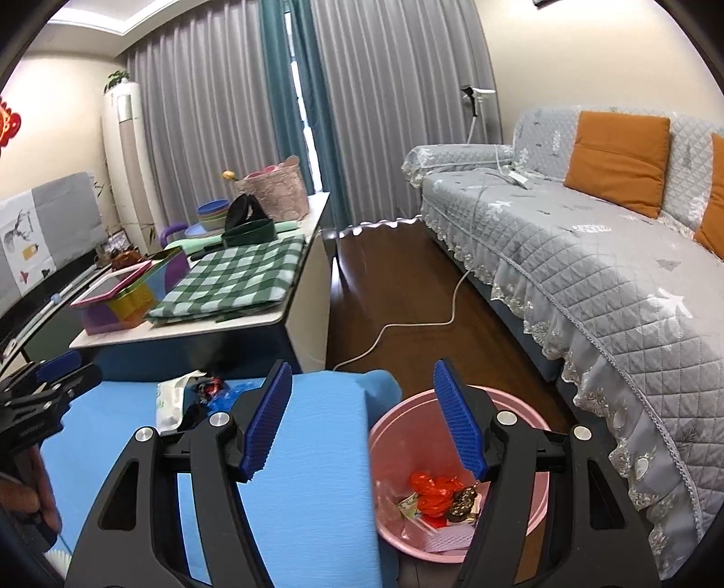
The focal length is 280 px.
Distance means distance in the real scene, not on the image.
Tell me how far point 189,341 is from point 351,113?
200.0cm

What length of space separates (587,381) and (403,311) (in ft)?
2.39

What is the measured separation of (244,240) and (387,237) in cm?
137.4

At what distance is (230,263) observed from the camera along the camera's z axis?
53.1cm

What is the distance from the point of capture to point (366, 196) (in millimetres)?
2072

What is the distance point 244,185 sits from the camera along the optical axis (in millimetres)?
794

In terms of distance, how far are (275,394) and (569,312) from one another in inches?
22.40

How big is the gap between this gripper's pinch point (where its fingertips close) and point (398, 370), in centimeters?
69.2

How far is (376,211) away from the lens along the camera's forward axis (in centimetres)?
213.9

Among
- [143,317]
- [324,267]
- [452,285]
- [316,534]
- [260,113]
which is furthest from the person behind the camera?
[260,113]

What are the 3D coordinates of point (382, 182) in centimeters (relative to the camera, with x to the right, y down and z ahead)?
(16.0, -88.2, 202.2)

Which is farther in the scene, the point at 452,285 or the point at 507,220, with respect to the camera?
the point at 452,285

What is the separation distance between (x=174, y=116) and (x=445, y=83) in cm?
220.2

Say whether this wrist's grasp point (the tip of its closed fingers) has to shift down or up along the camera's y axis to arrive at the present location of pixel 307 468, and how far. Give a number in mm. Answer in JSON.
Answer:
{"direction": "down", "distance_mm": 151}

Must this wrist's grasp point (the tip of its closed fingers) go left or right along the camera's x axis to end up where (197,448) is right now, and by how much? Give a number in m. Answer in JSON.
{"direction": "left", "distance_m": 0.047}

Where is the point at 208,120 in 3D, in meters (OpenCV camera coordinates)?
(-1.215, -1.399, 1.633)

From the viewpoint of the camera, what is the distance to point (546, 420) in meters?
0.52

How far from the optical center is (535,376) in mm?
649

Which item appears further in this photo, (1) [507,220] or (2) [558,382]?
(1) [507,220]

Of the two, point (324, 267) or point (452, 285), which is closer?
point (324, 267)

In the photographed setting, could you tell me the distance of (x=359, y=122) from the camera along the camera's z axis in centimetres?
178.1

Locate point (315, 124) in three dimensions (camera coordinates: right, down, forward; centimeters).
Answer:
(-34.6, -128.2, 175.6)

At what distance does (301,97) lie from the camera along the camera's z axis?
1.66 metres

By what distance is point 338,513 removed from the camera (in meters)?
0.21

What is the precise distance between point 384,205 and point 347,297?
118.6cm

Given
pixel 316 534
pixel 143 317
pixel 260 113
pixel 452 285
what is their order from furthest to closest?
1. pixel 260 113
2. pixel 452 285
3. pixel 143 317
4. pixel 316 534

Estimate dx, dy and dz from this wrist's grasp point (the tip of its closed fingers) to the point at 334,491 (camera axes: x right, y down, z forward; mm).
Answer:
(-29, 162, 103)
